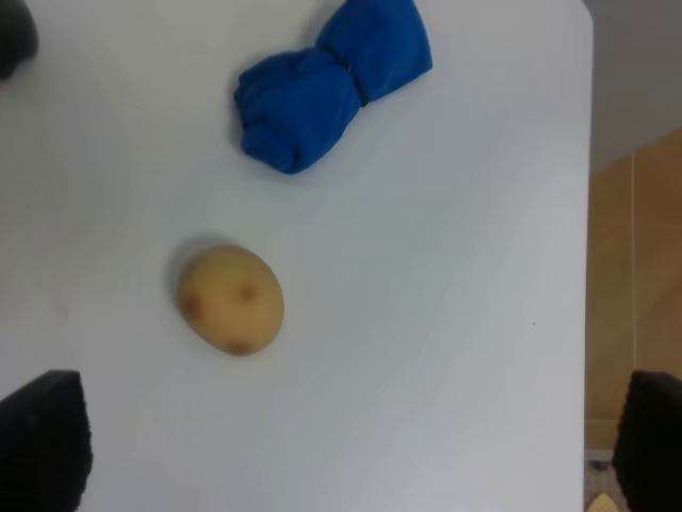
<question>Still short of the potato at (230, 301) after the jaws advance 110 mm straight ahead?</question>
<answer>Yes.</answer>
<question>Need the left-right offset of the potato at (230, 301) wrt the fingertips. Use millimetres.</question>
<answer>Left 71 mm.</answer>
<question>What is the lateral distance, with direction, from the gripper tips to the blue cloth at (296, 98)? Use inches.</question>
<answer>Left 1.2 in.</answer>
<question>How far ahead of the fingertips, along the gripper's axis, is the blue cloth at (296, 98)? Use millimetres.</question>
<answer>339 mm.</answer>
